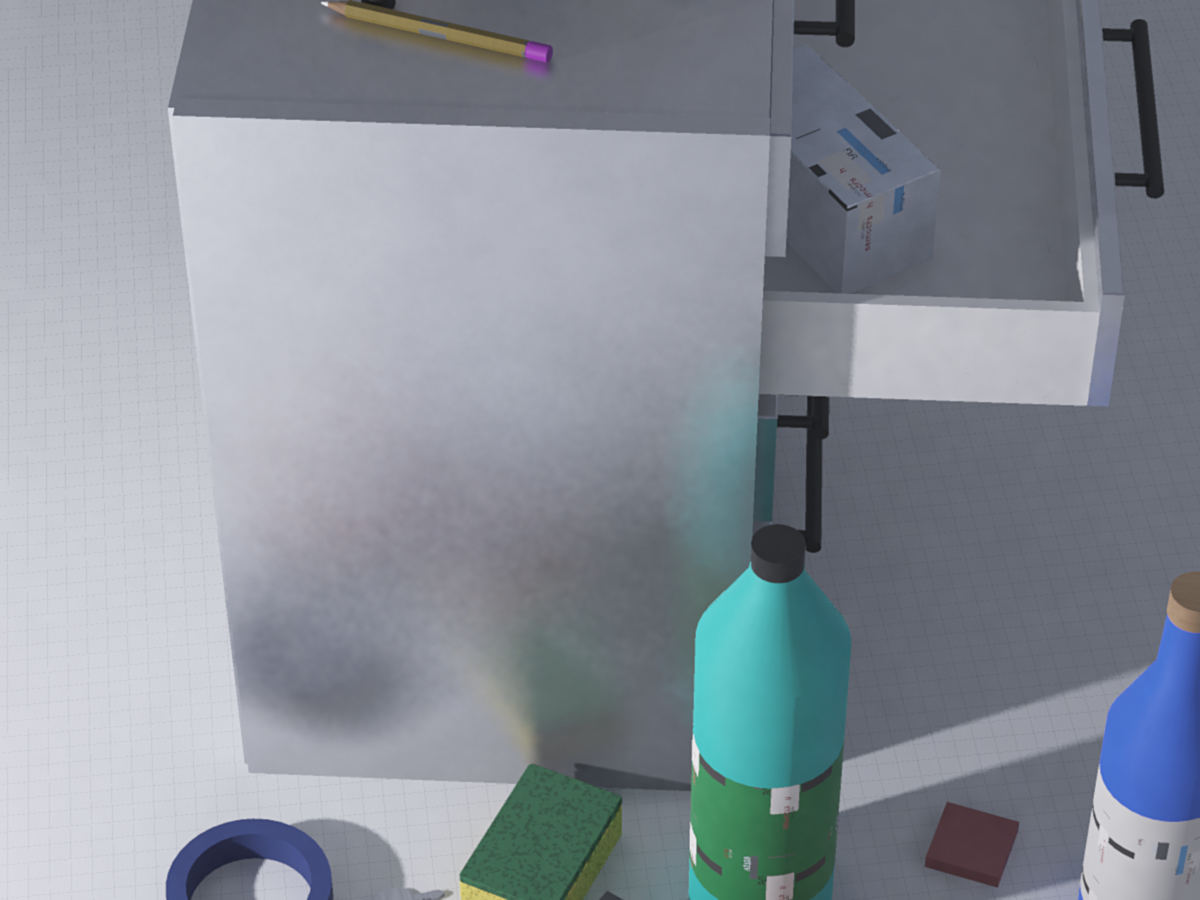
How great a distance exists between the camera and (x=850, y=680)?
2.18m

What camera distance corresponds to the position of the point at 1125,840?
1932 mm

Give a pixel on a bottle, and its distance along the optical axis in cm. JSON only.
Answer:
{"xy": [768, 731], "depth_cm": 188.4}

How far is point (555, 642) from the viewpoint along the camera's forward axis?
2.03 m

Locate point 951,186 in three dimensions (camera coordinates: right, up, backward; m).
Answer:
(0.212, 0.159, -2.028)

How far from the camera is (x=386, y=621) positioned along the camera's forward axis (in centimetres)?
202.1

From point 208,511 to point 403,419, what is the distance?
1.399 feet

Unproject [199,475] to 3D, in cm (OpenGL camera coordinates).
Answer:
(-27.6, -1.8, -231.7)

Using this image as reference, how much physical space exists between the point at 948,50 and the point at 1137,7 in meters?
0.62

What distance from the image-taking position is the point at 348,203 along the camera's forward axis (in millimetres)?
1789

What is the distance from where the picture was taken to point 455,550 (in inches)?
77.71

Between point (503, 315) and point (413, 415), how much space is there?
9.5 centimetres

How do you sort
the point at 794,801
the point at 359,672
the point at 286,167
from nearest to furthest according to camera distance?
the point at 286,167 → the point at 794,801 → the point at 359,672

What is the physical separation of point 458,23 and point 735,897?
0.55 metres

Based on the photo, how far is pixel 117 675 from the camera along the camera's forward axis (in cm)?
218.7

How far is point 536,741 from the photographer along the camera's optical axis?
82.34 inches

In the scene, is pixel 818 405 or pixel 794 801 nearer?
pixel 794 801

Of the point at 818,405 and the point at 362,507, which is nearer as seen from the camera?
the point at 362,507
